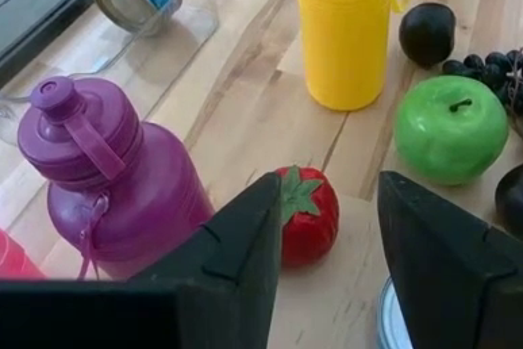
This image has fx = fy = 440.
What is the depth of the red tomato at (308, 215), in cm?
28.4
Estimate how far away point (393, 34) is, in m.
0.464
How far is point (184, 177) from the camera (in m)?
0.214
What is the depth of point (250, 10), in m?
0.515
